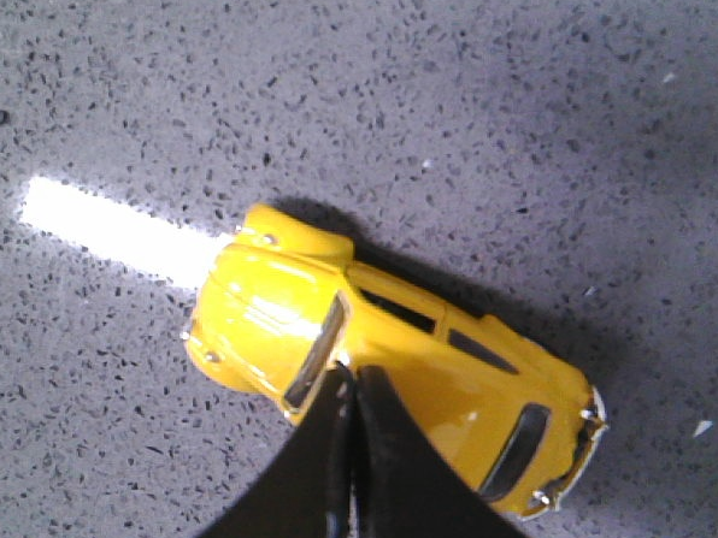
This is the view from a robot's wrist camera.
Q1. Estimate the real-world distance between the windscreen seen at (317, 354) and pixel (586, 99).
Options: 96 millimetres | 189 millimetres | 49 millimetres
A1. 96 millimetres

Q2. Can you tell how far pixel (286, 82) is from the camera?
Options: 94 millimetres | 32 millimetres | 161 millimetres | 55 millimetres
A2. 161 millimetres

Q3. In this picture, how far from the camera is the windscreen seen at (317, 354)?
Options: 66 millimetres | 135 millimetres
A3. 135 millimetres

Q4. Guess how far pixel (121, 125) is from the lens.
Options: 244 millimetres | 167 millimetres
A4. 167 millimetres

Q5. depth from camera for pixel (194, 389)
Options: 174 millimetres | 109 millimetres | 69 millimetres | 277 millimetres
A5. 174 millimetres

